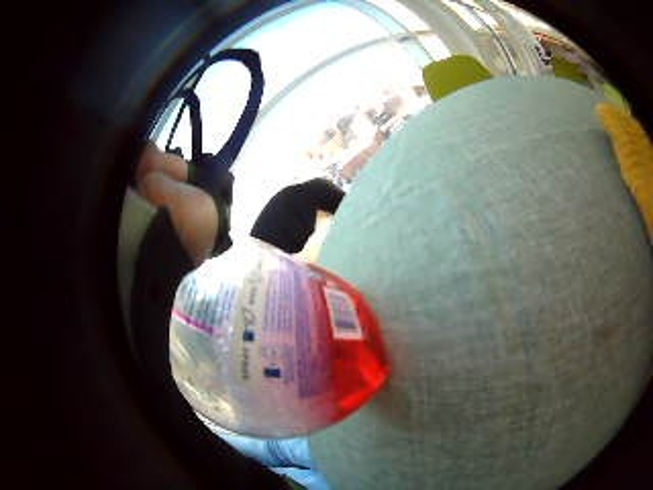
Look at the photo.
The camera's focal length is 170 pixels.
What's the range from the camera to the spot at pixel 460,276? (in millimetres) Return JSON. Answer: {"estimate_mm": 95}
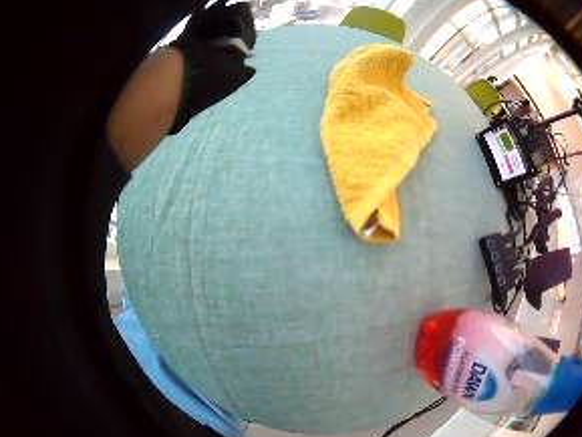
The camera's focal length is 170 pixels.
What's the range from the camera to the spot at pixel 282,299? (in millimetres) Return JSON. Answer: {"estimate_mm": 110}
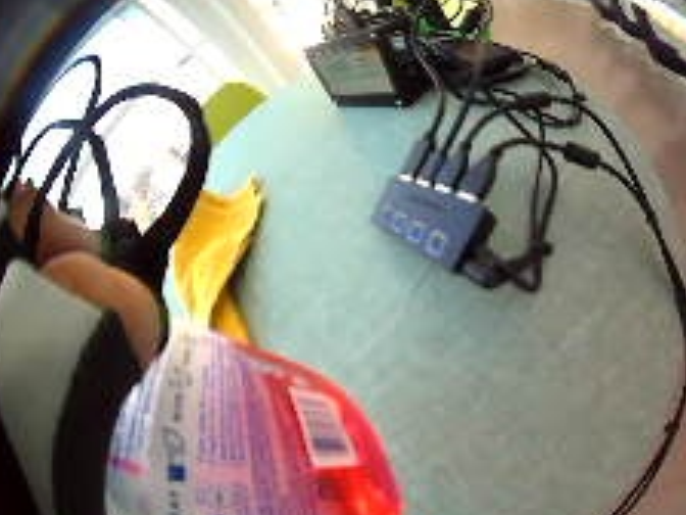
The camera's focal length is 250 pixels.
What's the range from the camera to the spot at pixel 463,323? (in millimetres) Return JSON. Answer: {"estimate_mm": 139}
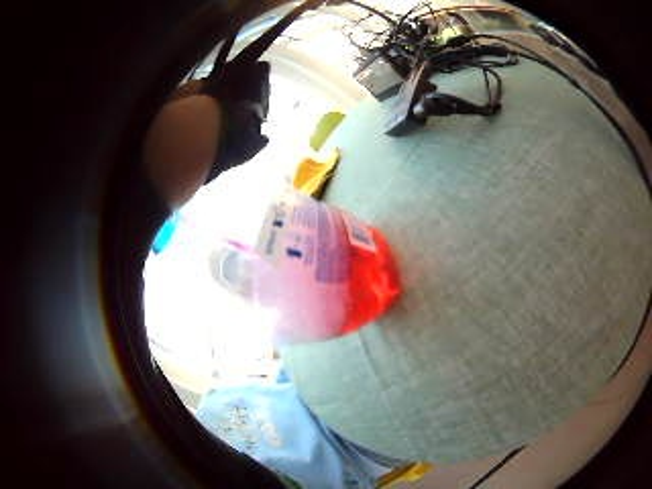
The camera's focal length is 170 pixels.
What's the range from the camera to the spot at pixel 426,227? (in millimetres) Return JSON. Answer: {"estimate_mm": 109}
